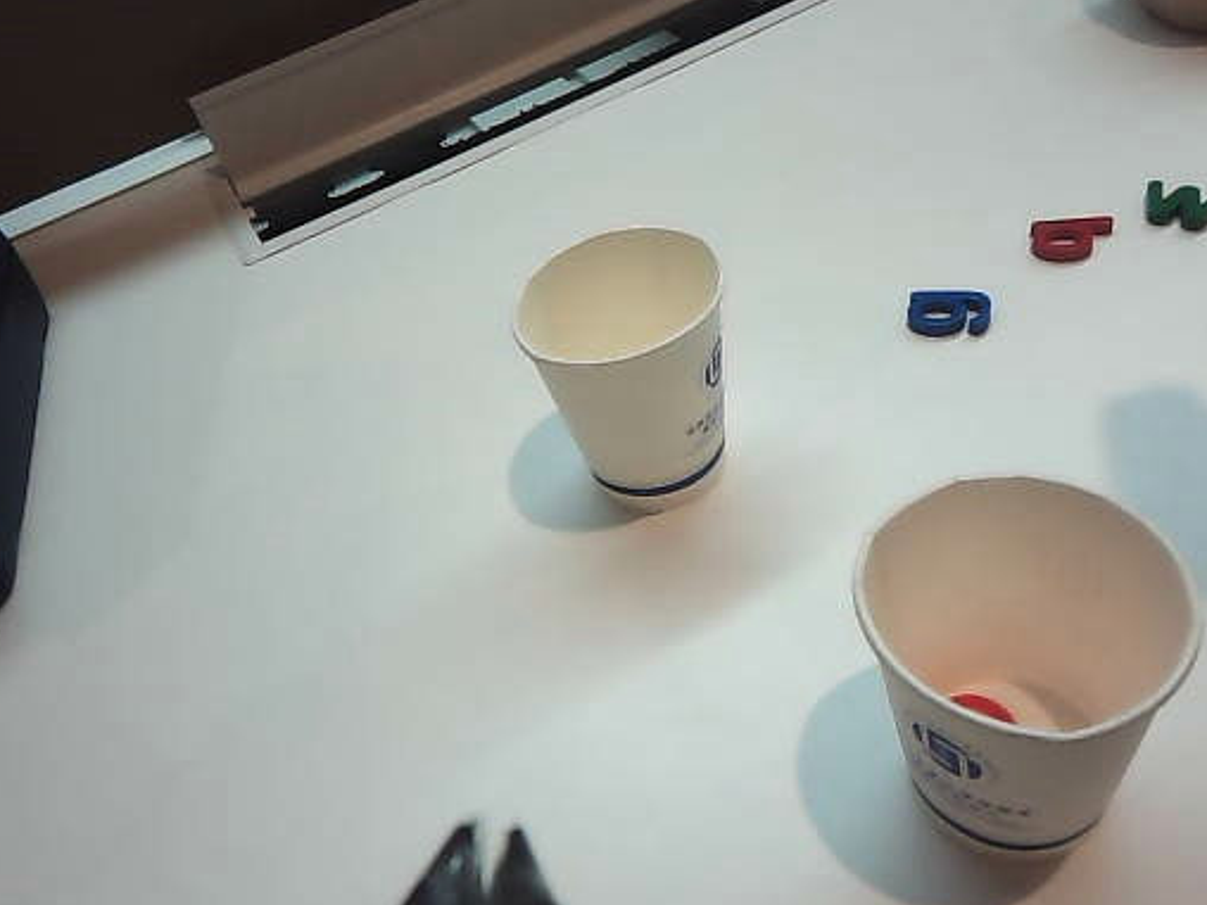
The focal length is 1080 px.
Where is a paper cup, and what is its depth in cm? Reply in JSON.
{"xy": [1027, 663], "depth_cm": 30.4}
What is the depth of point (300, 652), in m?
0.393
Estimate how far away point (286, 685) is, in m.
0.384
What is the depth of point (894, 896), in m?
0.288
